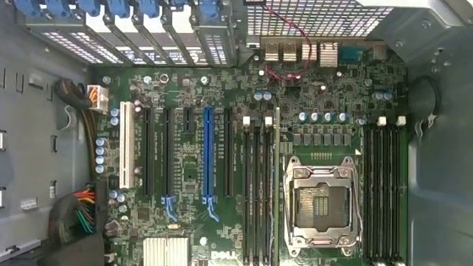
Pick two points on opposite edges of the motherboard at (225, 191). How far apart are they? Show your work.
True size: about 30.6 cm
Endpoints: (109, 199), (406, 180)
Apparent size = sqrt((406 - 109)^2 + (199 - 180)^2) = 298 px
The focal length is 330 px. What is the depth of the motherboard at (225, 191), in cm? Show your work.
Depth = focal length * true size / apparent size = 330 * 30.6 / 298 = 33.9 cm
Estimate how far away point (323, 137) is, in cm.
34.5
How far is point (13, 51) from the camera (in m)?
0.23
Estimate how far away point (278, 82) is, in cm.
34.4
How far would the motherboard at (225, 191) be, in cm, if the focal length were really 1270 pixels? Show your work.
Depth = focal length * true size / apparent size = 1270 * 30.6 / 298 = 130.4 cm
